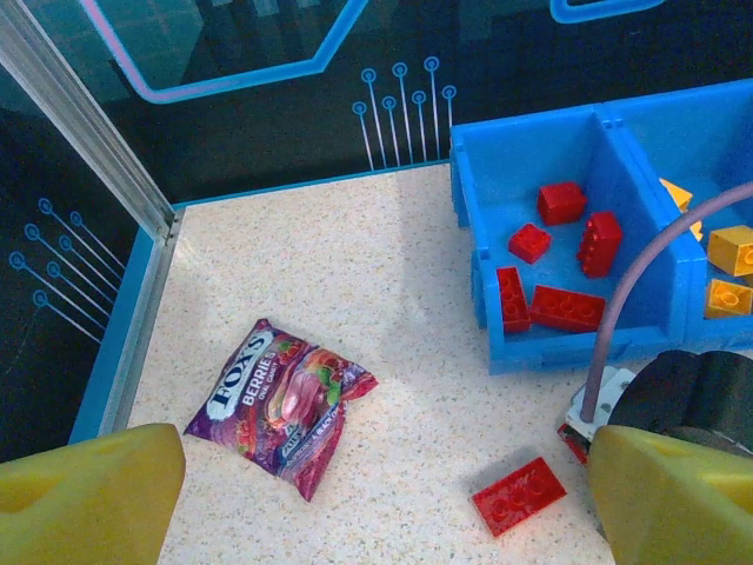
Question: Operator here: in the gripper camera, should I jog up or down to aim at the square red plastic brick at [526, 491]?
Answer: down

Question: Approach-axis distance from fingertips to the purple crinkly sweet packet, please. I need it in centimeters. No need to be exact.
Answer: 25

Question: The long red lego at [577, 312] right of the gripper? Write 1 for yes and 0 for no.
Answer: 1

Question: Advance the TCP 49 cm along its approach direction: would it remain short of the long red lego at [577, 312]? Write 1 for yes and 0 for no.
Answer: 0

Question: How far must the jaws travel forward to reach the level of the square red plastic brick at [526, 491], in centimeters? No need to be exact.
Answer: 17

Question: Left or right of the claw is the square red plastic brick at [526, 491]?
Answer: right

Question: To grab the purple crinkly sweet packet, do I steer left or right?
Answer: left

